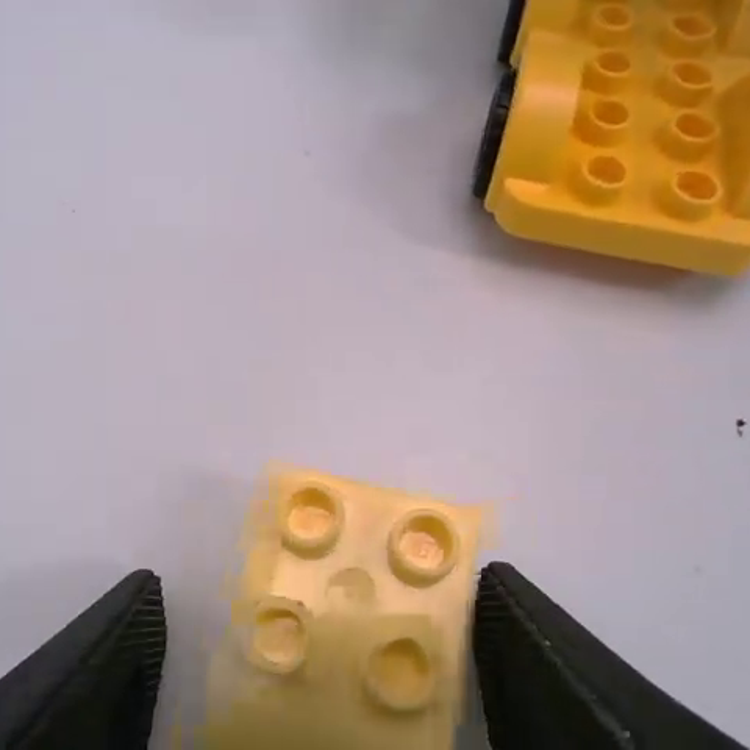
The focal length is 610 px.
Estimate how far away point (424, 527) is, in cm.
8.8
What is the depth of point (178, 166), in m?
0.147
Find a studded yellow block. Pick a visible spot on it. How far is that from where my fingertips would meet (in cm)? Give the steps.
Where the fingertips would meet: at (322, 602), depth: about 9.5 cm
Studded yellow block: at (342, 652), depth: about 8.1 cm
Forward = object depth - fingertip depth = 8.1 - 9.5 = -1.4 cm
Right of the fingertips: about 0.3 cm
Down from the fingertips: about 0.2 cm
Straight-line distance = sqrt(forward^2 + right^2 + down^2) = sqrt((-1.4)^2 + 0.3^2 + 0.2^2) = 1.4 cm
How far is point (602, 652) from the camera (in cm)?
6.5
